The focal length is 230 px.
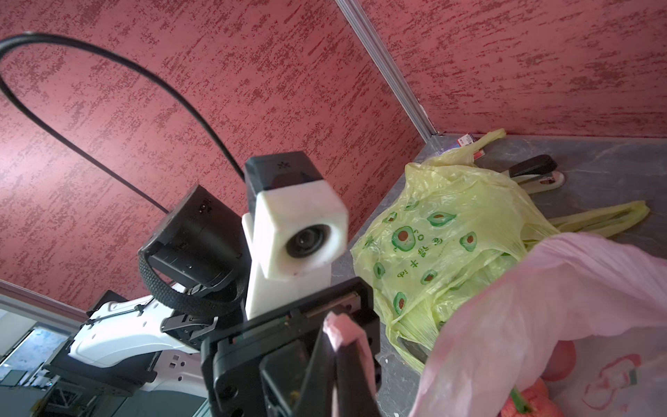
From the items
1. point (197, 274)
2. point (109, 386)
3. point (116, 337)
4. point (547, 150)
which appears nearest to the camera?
point (197, 274)

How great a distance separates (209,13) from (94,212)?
0.50 m

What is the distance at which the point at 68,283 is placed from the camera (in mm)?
562

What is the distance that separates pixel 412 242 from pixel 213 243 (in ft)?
1.64

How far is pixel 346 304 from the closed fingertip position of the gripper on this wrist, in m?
0.05

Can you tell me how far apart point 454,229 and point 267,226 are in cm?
50.1

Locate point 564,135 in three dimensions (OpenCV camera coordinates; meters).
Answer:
(0.504, -0.137, 0.501)

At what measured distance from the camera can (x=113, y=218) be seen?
561 mm

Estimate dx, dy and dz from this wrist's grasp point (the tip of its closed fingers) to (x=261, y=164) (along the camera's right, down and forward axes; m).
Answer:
(-0.030, -0.066, 0.006)

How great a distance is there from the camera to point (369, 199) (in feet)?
2.69

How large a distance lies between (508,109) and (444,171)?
0.21 metres

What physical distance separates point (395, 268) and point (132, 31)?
0.75 metres

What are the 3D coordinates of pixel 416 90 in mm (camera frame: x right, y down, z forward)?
(270, -327, 726)

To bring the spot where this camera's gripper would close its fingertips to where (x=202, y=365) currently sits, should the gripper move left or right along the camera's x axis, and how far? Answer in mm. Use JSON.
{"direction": "left", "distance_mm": 62}

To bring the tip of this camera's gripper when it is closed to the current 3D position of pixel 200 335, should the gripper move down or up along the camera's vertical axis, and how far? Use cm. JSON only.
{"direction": "down", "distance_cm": 5.8}

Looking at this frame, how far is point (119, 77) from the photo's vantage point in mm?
500

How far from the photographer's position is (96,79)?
0.49 metres

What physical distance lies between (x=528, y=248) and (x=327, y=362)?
45.0cm

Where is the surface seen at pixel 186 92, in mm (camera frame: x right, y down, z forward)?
(-337, -243, 549)

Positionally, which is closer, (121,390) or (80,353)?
(80,353)

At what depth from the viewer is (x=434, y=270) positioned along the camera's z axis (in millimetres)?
475

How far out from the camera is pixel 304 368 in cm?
10.4

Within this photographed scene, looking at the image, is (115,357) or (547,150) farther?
(547,150)

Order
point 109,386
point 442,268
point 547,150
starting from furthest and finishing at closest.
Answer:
point 547,150 > point 442,268 > point 109,386

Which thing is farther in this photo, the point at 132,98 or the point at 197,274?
the point at 132,98

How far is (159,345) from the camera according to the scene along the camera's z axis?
0.801 feet

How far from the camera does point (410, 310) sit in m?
0.46
